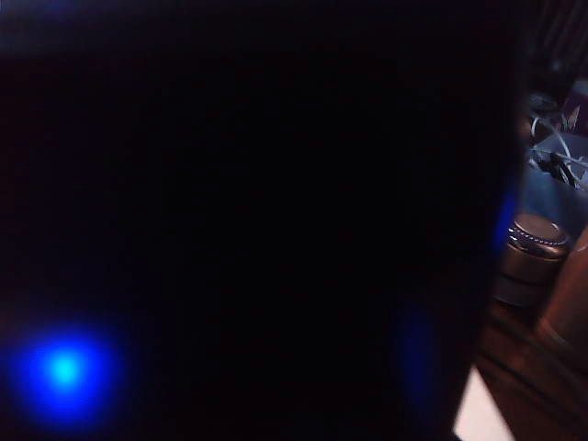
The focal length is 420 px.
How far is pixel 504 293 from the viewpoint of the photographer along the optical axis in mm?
360

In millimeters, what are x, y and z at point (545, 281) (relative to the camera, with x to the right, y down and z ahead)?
(198, 50, 339)

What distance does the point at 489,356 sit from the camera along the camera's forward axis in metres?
0.32

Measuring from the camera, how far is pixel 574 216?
0.38 metres

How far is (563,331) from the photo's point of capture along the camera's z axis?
0.32 metres

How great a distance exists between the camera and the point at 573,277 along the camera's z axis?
0.31 meters

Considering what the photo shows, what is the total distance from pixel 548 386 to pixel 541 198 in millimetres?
183

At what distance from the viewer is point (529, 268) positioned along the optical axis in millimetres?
340

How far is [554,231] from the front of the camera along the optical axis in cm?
35.1

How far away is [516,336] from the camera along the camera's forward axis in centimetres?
33.8

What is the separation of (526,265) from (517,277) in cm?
1.3

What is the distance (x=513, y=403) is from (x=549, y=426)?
0.03 meters

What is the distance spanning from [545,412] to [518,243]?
0.13 metres

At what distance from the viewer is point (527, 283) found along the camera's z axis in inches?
13.63

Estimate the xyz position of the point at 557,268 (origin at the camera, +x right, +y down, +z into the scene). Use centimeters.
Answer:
(20.3, 3.9, 33.1)

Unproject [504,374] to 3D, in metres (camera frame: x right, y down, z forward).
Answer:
(0.150, 0.113, 0.306)
